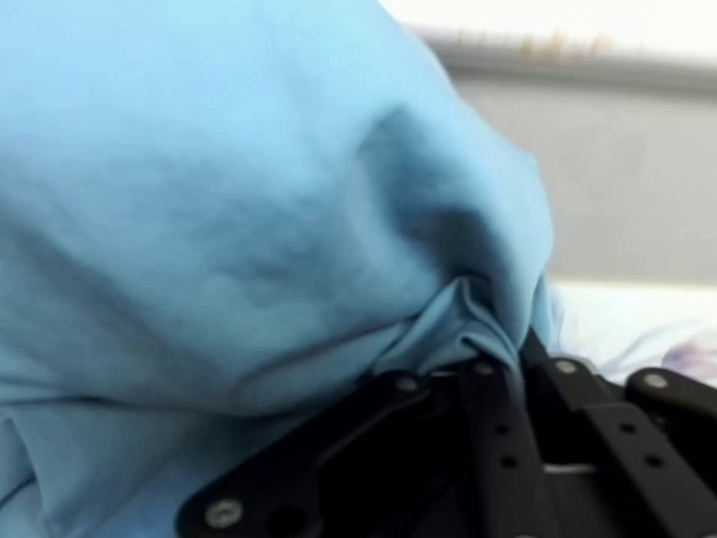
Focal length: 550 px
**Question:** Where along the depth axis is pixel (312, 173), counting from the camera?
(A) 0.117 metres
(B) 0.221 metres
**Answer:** A

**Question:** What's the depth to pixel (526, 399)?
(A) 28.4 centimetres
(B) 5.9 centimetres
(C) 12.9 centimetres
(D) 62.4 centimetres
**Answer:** C

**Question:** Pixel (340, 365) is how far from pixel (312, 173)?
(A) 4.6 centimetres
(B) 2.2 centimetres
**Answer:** A

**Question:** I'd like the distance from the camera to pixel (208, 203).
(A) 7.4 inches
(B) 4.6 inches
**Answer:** B

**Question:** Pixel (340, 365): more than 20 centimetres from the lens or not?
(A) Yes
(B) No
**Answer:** B

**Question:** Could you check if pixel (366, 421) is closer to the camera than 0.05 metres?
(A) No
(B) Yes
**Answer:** A

